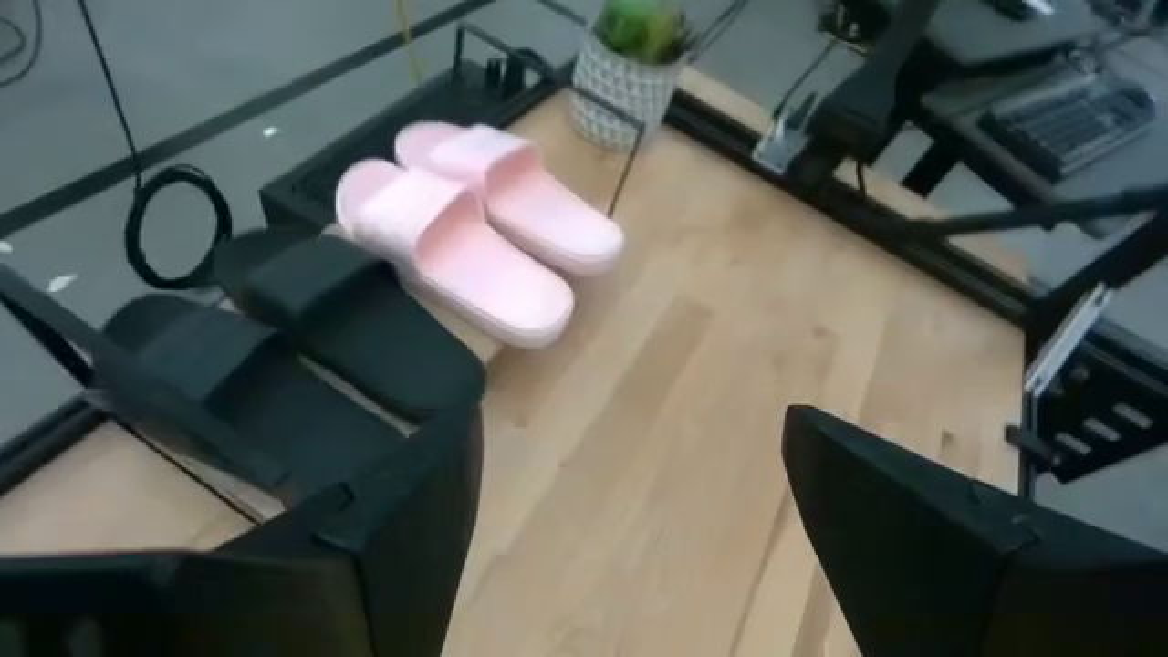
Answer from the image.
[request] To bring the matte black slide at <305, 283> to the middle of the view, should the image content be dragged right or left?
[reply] right
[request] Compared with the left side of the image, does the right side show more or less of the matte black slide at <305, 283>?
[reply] less
